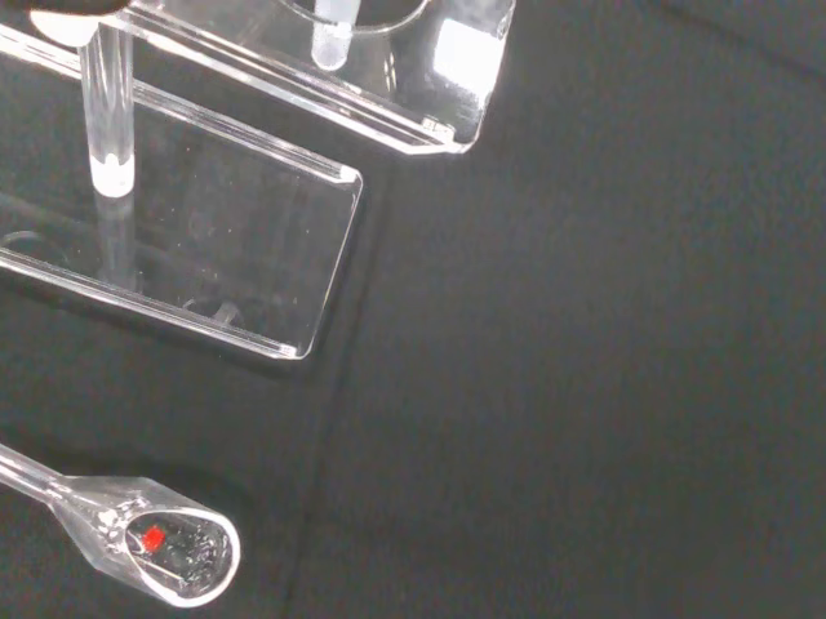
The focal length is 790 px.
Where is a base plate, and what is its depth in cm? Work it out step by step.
Pixel: (222, 248)
Edges: (117, 304), (185, 101)
Apparent size = sqrt((185 - 117)^2 + (304 - 101)^2) = 214 px
True size ≈ 9.9 cm
Depth = focal length * true size / apparent size = 790 * 9.9 / 214 = 36.5 cm
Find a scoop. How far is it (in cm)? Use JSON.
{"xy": [156, 540], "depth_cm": 30.8}
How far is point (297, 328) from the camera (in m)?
0.35
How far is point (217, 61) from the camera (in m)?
0.17
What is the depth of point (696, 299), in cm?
42.9
